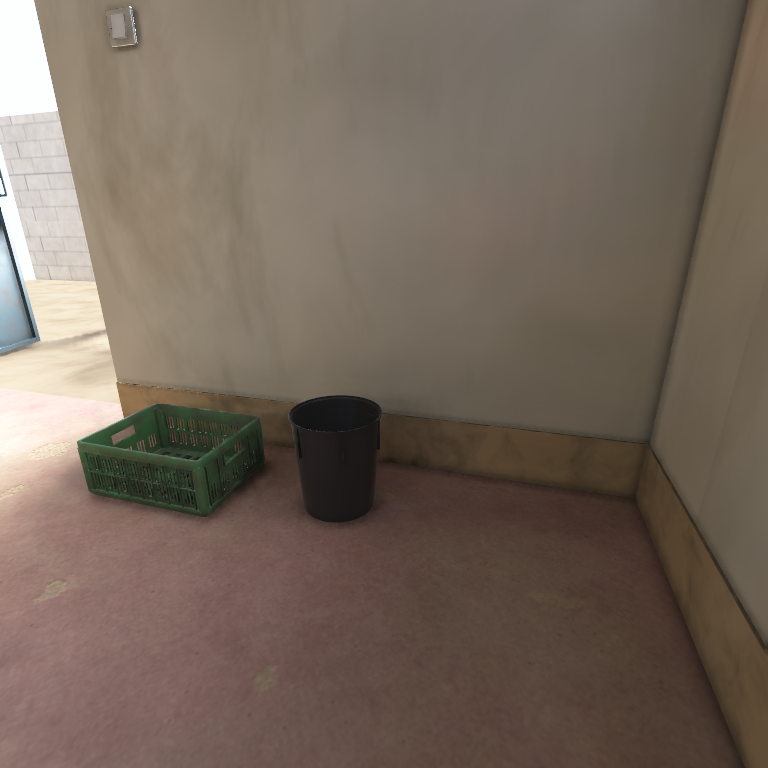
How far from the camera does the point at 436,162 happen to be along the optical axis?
3.643ft

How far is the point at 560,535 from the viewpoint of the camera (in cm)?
109.1

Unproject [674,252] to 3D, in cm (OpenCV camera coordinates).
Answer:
(67.7, -30.6, 102.7)

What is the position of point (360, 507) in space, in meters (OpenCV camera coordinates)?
(-0.061, 0.321, 1.147)

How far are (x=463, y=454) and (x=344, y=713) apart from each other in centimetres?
77.9

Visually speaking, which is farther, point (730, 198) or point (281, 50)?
point (281, 50)

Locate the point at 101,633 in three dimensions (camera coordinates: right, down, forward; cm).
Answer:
(-53.3, 47.1, 83.1)

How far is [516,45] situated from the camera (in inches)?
38.84

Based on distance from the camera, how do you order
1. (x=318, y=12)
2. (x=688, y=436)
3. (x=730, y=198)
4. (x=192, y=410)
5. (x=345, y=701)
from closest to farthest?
1. (x=345, y=701)
2. (x=730, y=198)
3. (x=688, y=436)
4. (x=318, y=12)
5. (x=192, y=410)

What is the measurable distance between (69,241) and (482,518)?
23.617ft

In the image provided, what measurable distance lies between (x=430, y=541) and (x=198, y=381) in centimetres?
99.1

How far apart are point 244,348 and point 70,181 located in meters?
6.247

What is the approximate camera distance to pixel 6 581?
955 mm

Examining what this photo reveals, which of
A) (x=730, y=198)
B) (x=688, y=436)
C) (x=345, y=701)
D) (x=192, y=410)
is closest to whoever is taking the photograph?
(x=345, y=701)

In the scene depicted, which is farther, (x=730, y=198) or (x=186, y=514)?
(x=186, y=514)

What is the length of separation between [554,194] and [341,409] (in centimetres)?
77.5

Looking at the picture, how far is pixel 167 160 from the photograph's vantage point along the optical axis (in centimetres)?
131.9

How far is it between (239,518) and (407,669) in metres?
0.594

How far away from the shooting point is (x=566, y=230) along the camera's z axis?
3.531 ft

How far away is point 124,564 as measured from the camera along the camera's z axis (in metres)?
1.002

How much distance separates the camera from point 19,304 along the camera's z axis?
9.067 feet

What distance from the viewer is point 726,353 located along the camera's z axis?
31.85 inches

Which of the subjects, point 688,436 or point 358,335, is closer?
point 688,436
